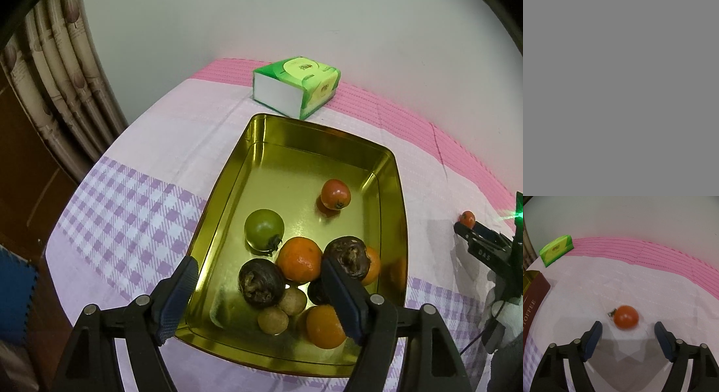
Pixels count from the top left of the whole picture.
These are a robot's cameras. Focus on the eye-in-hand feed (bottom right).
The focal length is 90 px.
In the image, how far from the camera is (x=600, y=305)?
14.3 centimetres

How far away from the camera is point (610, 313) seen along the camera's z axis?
11.6cm

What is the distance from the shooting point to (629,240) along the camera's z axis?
279 mm

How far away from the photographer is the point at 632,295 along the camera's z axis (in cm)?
15.1

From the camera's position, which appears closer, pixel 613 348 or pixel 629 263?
pixel 613 348

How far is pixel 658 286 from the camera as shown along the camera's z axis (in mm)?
157

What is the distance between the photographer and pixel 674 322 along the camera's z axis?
0.12 m

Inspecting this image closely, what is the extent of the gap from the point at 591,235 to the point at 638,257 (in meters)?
0.27

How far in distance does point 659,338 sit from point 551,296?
0.699 feet

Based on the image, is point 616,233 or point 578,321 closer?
point 578,321

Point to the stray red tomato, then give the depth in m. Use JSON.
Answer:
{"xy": [625, 316], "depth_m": 0.104}

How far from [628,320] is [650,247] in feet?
0.76

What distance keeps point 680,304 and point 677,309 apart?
0.51 inches

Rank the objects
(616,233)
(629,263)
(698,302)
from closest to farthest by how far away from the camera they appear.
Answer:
(698,302)
(629,263)
(616,233)

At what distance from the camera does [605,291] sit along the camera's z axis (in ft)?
0.52

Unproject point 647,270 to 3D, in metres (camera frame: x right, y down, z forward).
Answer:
(0.054, -0.049, 0.183)

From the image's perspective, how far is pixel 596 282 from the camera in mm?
173

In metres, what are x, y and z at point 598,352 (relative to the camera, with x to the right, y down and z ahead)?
(-0.030, 0.075, 0.101)
